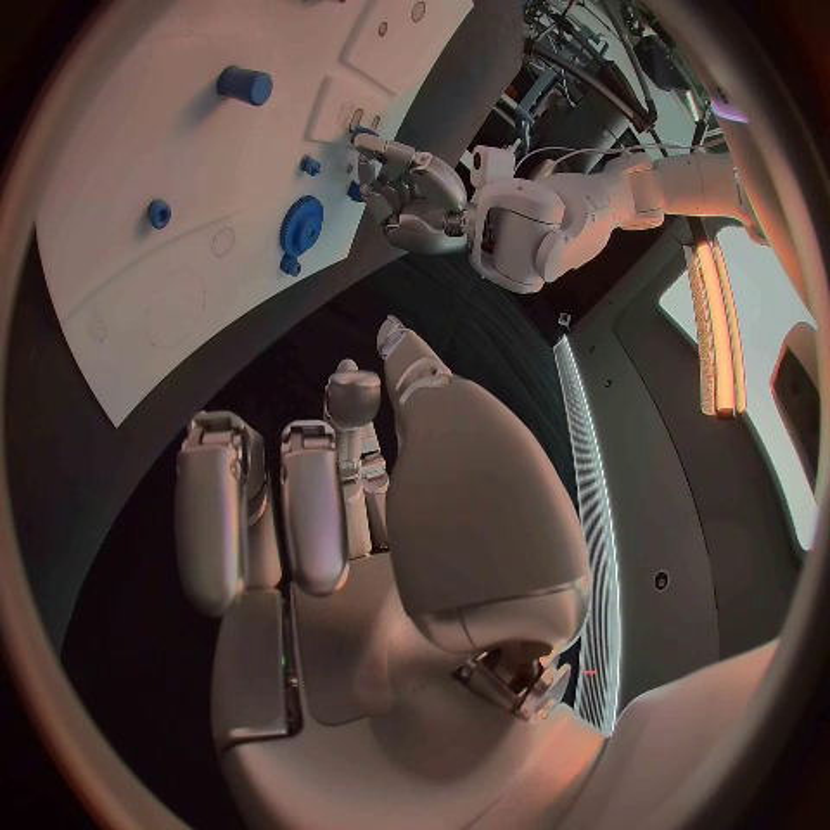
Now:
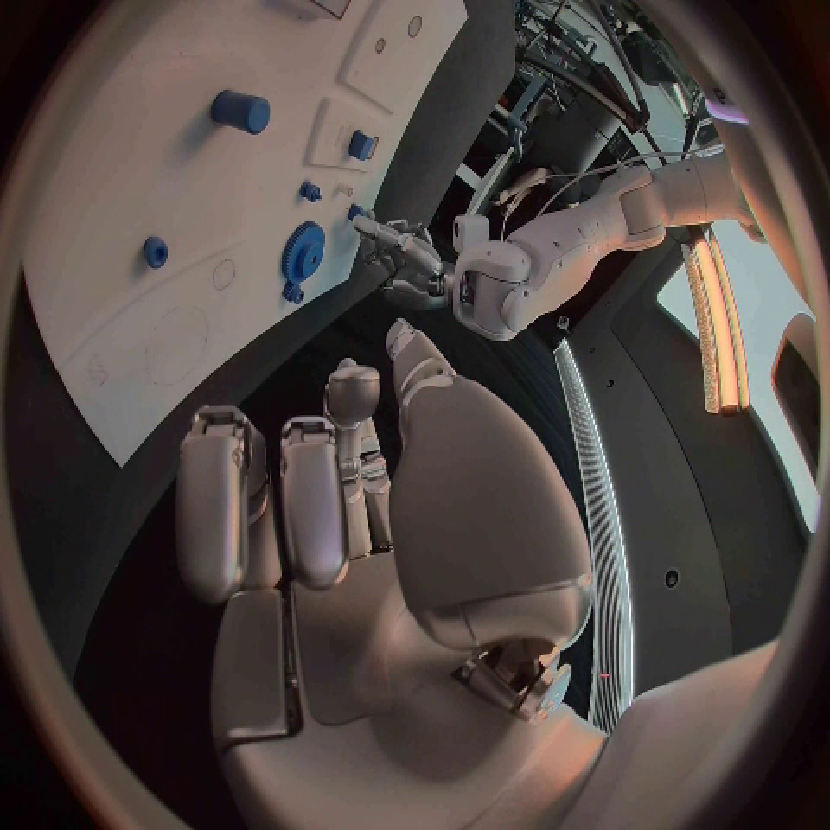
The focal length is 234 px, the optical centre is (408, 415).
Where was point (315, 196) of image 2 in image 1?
[315, 170]
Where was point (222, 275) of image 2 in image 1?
[221, 243]
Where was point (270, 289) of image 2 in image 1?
[268, 260]
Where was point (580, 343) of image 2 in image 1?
[580, 341]
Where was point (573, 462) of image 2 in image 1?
[569, 463]
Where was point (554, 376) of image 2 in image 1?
[553, 373]
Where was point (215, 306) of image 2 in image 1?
[213, 273]
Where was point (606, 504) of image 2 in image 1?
[599, 505]
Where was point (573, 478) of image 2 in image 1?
[568, 478]
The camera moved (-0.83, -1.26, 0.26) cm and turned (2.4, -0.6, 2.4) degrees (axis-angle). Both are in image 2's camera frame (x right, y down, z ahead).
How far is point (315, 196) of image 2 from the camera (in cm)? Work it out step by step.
Same point in image 1: (315, 170)
Lens distortion: too large to triangulate
Depth ≈ 17.0 cm
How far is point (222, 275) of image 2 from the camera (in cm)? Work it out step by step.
Same point in image 1: (221, 243)
Lens distortion: too large to triangulate
Depth ≈ 14.4 cm
